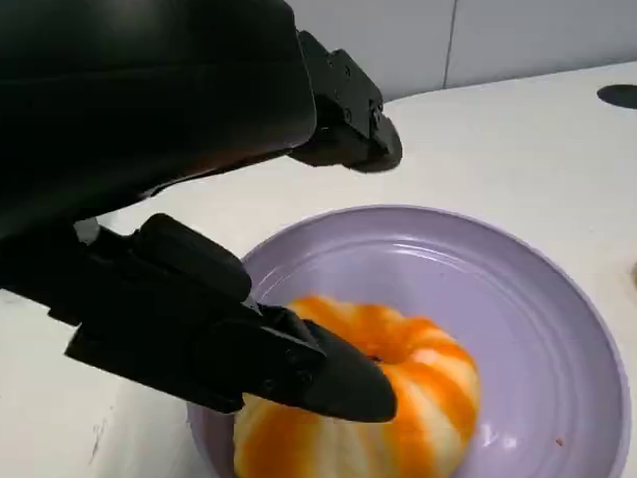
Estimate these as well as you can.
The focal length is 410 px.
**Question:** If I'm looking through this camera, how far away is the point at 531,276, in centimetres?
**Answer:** 21.6

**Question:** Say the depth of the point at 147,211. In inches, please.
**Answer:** 12.9

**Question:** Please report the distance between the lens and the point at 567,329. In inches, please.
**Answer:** 7.6

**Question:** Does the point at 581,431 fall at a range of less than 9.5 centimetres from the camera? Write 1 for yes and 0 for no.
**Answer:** 0

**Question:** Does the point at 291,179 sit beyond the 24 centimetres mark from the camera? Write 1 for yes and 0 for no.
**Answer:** 1

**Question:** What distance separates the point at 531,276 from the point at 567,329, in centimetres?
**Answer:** 3.3

